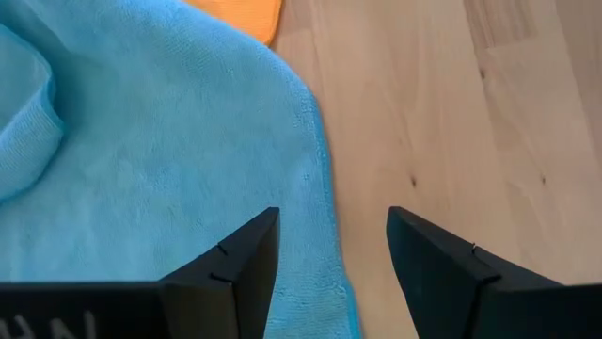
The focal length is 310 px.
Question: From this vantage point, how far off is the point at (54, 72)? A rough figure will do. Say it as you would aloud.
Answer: twenty-two centimetres

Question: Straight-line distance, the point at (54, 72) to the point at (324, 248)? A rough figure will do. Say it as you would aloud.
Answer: twenty-three centimetres

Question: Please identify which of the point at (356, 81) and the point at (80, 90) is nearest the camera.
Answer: the point at (356, 81)

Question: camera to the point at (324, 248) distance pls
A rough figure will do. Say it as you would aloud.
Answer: nineteen centimetres

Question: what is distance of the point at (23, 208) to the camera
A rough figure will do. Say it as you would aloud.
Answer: twenty-three centimetres

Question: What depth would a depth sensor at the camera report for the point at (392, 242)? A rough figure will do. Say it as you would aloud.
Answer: ten centimetres

